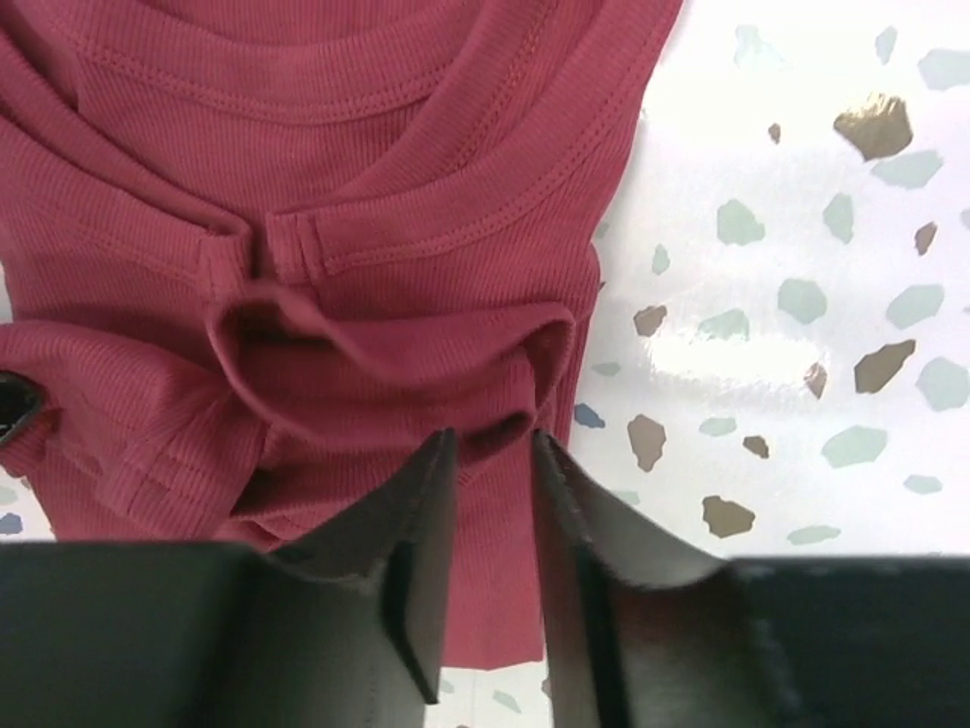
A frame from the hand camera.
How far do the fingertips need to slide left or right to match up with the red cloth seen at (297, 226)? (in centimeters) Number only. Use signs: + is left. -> +5.6
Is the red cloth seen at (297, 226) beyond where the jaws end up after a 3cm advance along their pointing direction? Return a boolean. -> true
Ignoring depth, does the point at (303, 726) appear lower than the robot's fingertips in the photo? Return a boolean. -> true
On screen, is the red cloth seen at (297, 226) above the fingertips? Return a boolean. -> true
